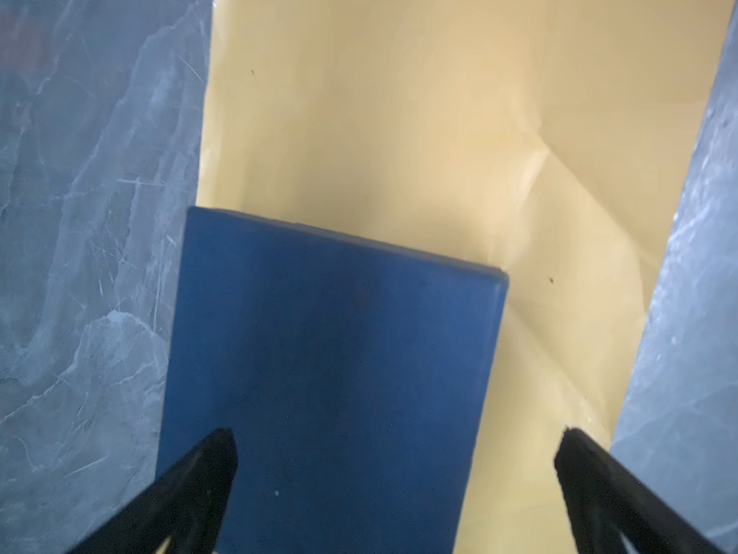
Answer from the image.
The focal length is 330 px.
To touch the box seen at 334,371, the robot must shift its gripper 0.022 meters left, 0.001 meters up and 0.028 meters forward.
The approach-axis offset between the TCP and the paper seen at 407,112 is 0.136 meters.
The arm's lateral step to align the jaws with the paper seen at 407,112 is 0.006 meters right.
